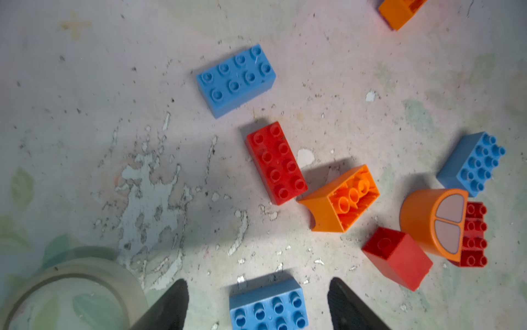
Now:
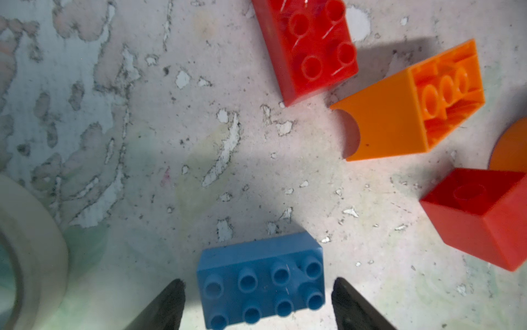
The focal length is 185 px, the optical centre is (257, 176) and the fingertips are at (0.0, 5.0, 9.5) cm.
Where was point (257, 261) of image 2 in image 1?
[264, 300]
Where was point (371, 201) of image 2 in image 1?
[331, 253]
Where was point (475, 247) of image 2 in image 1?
[394, 277]
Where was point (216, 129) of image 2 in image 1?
[234, 221]
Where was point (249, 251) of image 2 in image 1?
[258, 295]
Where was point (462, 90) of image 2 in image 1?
[364, 191]
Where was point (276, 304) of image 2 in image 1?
[278, 327]
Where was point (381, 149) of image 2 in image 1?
[325, 227]
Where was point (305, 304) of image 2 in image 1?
[295, 325]
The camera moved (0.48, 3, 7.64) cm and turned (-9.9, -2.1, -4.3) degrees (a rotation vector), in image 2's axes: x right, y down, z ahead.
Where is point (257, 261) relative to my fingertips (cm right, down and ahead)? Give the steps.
Same point in image 1: (264, 300)
Lens distortion: small
Without the rotation = (264, 300) rotated by (9.9, 2.1, 4.3) degrees = (263, 259)
Shift in x = 263 - 257 = 6 px, too small to triangulate
Depth ≈ 8.7 cm
Right of the camera ≈ 0.0 cm
Down from the camera ≈ 3.7 cm
Offset = (right, down, depth) - fingertips = (0.0, 3.7, 8.7) - (0.0, 5.0, 9.5) = (0.0, -1.3, -0.8) cm
Between the fingers? maybe
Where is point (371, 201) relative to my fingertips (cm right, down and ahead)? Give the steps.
Same point in image 1: (331, 253)
Lens distortion: small
Without the rotation = (331, 253) rotated by (9.9, 2.1, 4.3) degrees = (330, 224)
Shift in x = 330 - 371 = -41 px
Pixels from centre = 330 - 257 = 73 px
Depth = (focal length × move right - pixels from centre × move ahead) / shift = (185 × 0.48 - 73 × 7.64) / (-41) = (88.8 - 557.72) / (-41) = -468.92 / (-41) = 11.4 cm
Right of the camera = (x - centre x) × depth / focal length = (371 - 257) × 11.4 / 185 = 7.0 cm
Down from the camera = (y - centre y) × depth / focal length = (201 - 176) × 11.4 / 185 = 1.5 cm
Offset = (right, down, depth) - fingertips = (7.0, 1.5, 11.4) - (0.0, 5.0, 9.5) = (7.0, -3.5, 1.9) cm
Between the fingers? no
